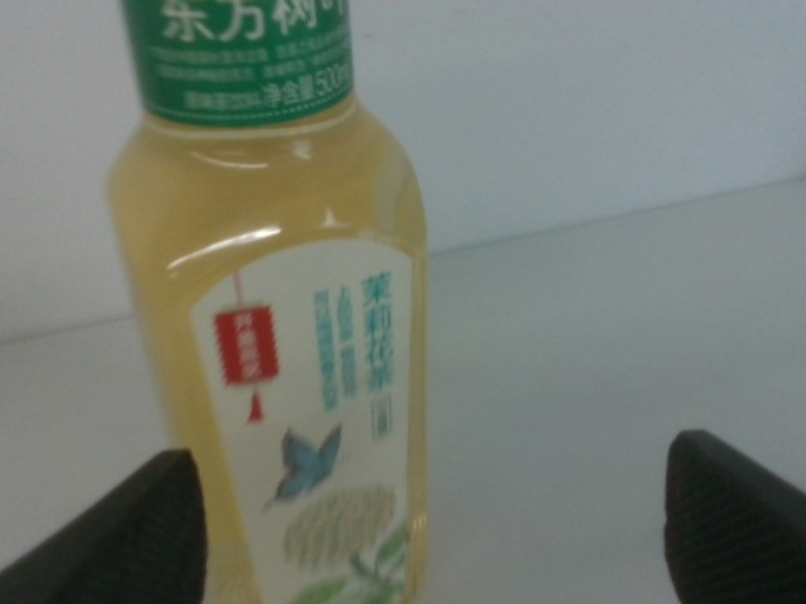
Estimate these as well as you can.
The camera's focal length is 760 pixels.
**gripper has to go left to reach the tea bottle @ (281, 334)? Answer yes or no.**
Yes.

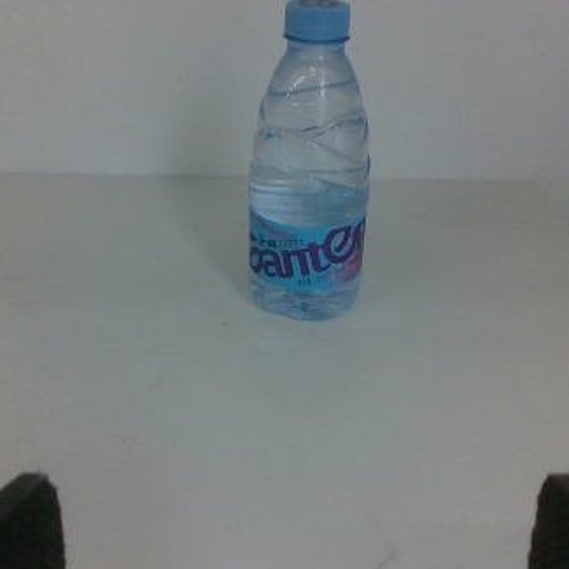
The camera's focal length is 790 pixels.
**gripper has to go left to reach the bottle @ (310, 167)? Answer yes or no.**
No.

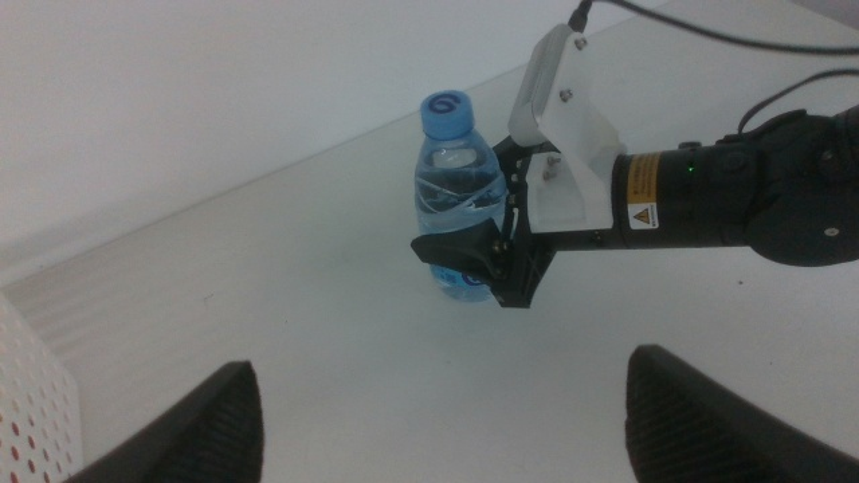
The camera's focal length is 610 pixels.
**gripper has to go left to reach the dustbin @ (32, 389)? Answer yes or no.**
Yes.

